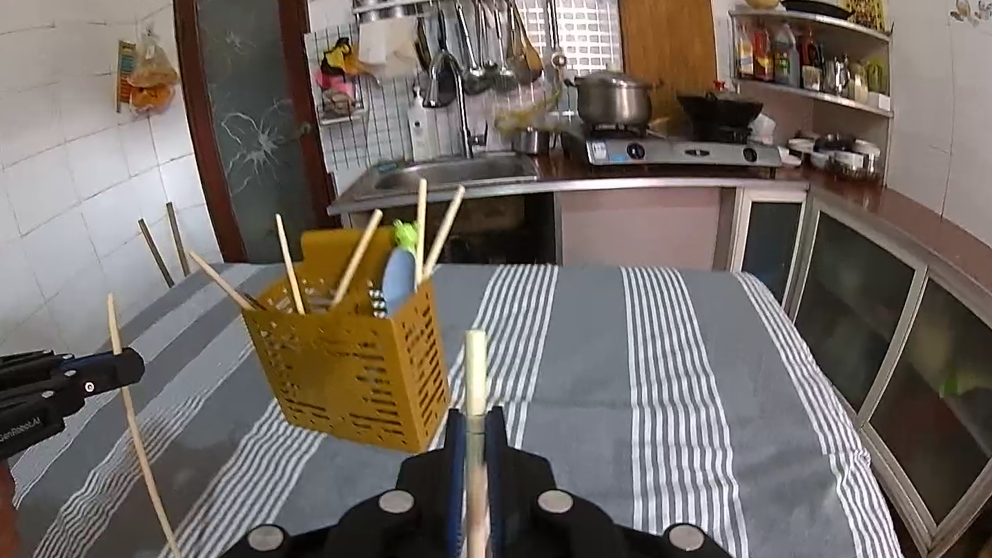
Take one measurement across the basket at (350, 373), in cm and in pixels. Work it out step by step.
True span ≈ 18.7 cm
Edge pixels: (325, 230), (361, 443)
Apparent span = √((361 - 325)² + (443 - 230)²) = 216 px
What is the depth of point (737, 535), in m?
0.220
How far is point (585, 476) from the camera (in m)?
0.295
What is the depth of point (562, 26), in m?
1.314
